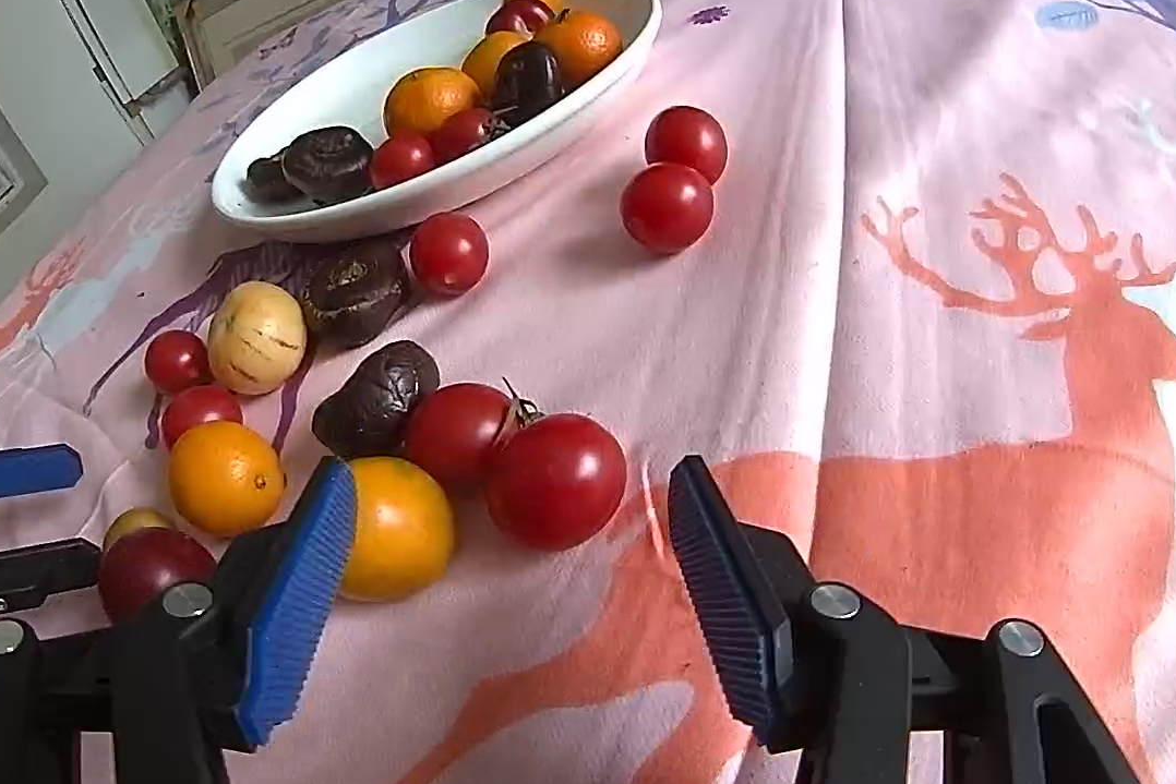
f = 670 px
measured distance the red cherry tomato near (664, 204) to the orange near (228, 480) ... 6.2 in
the red cherry tomato near (664, 204) width estimate ... 1.2 in
deeper object, the orange near (228, 480) vs the red cherry tomato near (664, 204) ... the red cherry tomato
